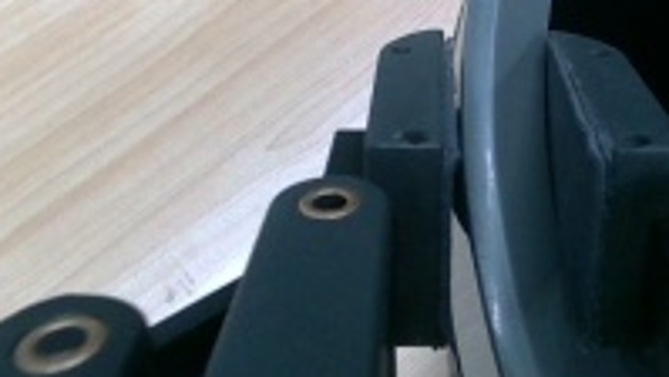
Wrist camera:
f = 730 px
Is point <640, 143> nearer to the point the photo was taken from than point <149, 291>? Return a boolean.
True
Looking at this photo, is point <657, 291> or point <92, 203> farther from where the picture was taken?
Point <92, 203>.
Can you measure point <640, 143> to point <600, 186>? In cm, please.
0.7 centimeters.
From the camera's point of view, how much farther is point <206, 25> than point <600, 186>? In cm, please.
34.3 centimeters.
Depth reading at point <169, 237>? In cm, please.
38.3 centimeters.
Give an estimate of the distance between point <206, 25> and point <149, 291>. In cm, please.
14.8 centimeters.
